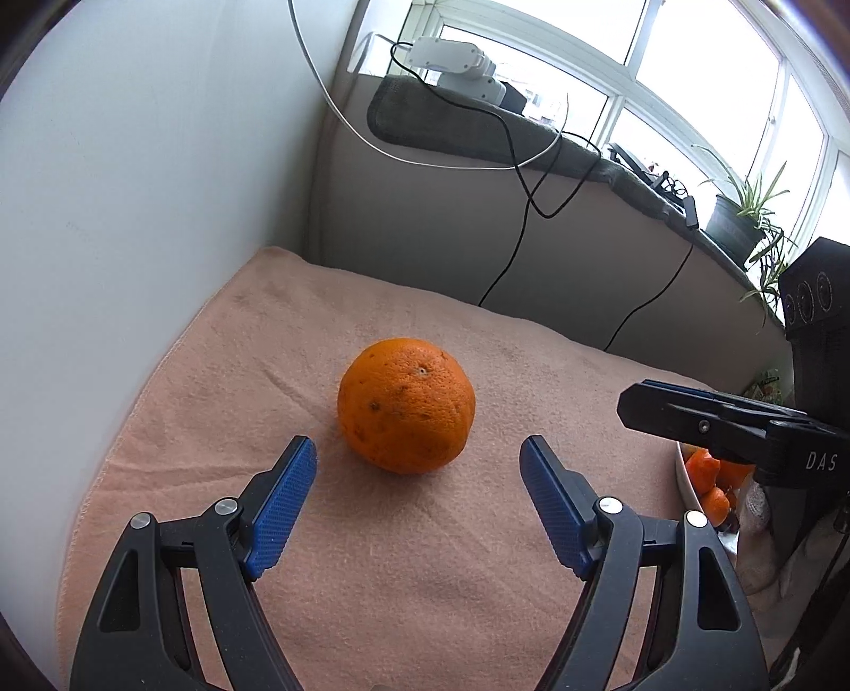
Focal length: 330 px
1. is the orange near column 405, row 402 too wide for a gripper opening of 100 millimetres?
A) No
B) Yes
A)
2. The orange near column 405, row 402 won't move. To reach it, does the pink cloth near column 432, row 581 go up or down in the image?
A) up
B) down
A)
